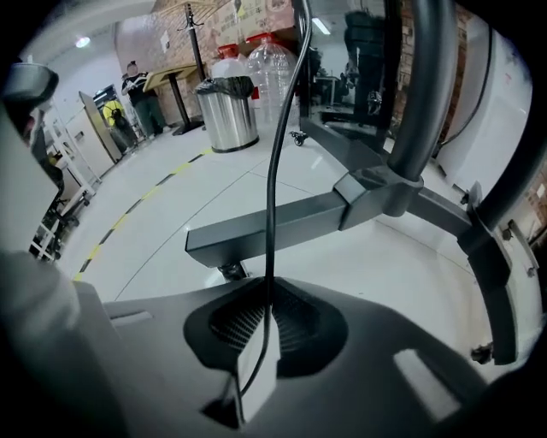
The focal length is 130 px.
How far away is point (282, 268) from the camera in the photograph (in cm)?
19.3

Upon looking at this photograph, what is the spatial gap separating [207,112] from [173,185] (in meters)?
0.293

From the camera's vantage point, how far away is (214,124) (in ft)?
1.330

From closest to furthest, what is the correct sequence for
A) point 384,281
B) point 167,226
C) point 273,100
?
point 384,281 → point 167,226 → point 273,100

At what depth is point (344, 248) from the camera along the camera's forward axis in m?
0.200

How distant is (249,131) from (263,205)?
14.86 inches

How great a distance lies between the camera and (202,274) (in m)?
0.194

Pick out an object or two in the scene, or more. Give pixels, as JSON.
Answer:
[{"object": "black cable", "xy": [272, 172]}]

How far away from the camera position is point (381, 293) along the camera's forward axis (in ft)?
0.475

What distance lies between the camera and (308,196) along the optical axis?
28.1cm

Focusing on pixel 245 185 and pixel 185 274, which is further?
pixel 245 185

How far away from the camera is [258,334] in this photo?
14.0 cm

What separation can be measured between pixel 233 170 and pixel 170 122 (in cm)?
289.9

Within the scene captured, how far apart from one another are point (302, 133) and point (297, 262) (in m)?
0.441

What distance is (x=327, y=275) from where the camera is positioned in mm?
178

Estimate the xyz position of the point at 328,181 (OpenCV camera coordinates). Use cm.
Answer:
(14.2, -8.9, 30.6)

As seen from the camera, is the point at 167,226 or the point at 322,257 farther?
the point at 167,226

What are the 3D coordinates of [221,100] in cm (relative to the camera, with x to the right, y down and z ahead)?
(-17.0, -39.1, 33.1)
